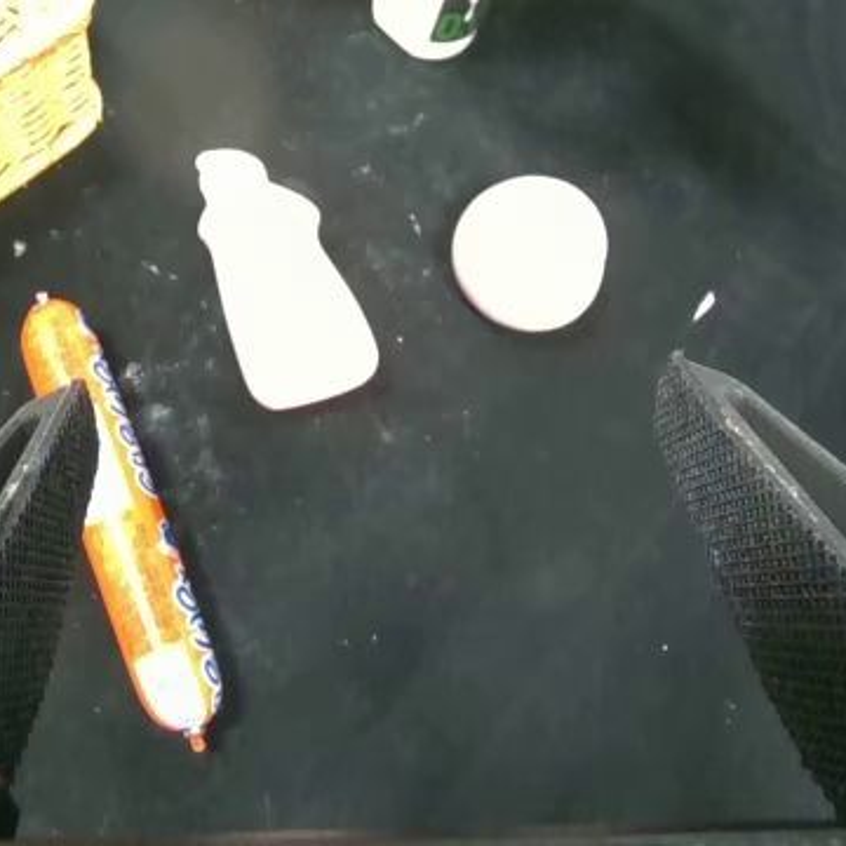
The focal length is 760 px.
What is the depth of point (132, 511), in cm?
26.4
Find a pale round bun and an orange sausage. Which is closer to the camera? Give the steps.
Pale round bun: pixel (529, 233), depth ≈ 32.7 cm
Orange sausage: pixel (128, 532), depth ≈ 26.1 cm
Depths: 26.1 < 32.7
Closer to the camera: orange sausage
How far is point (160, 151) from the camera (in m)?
0.349
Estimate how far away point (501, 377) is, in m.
0.336
